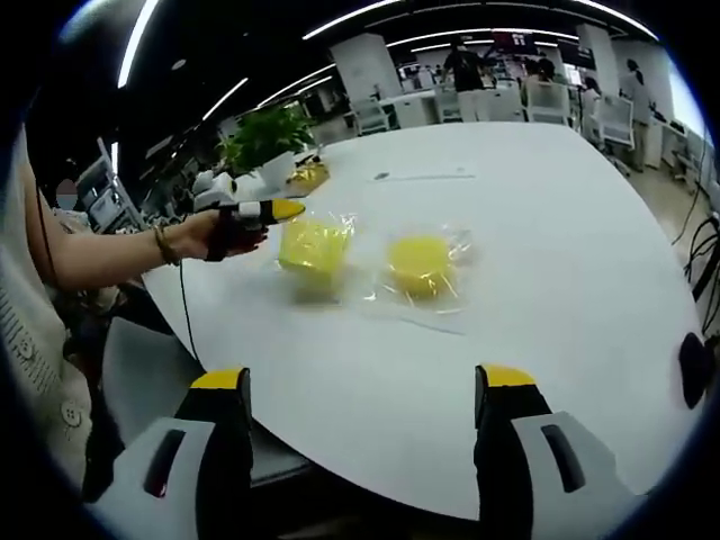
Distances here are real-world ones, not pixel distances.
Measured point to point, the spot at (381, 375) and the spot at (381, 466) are 9.8 centimeters apart.
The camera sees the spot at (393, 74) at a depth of 423.0 centimeters.
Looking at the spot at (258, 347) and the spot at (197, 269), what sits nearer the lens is the spot at (258, 347).
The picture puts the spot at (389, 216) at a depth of 44.8 centimeters.
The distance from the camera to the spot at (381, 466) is 15.7 centimeters.
